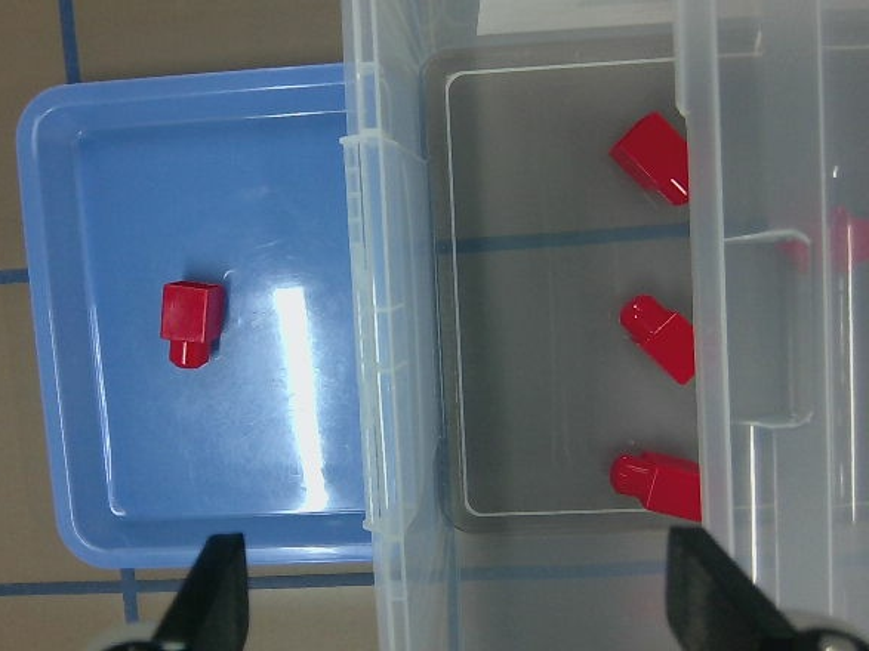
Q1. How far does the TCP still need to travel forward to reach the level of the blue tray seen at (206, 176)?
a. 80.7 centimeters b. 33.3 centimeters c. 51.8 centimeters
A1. b

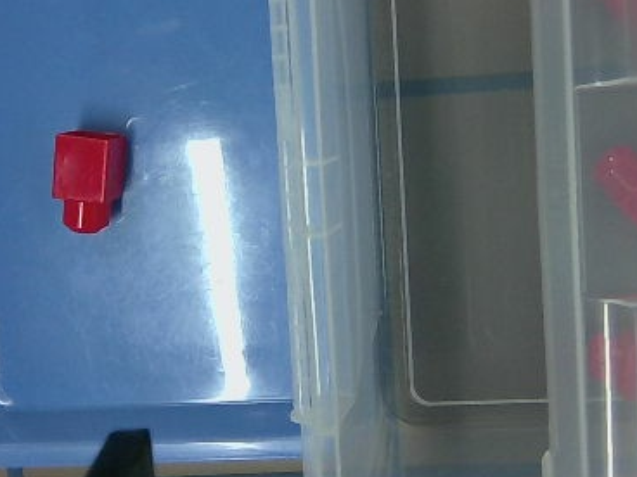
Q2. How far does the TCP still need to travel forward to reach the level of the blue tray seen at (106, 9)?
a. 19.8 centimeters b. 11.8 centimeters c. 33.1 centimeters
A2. c

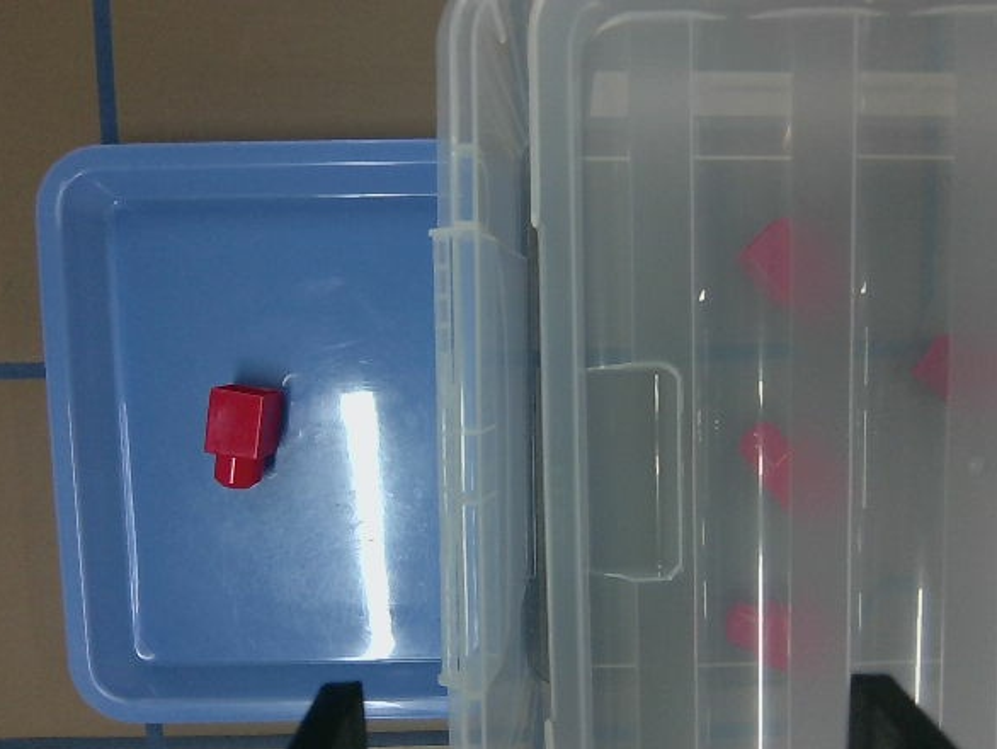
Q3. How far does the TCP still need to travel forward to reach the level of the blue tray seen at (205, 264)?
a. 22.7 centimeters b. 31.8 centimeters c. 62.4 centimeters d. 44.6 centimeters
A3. b

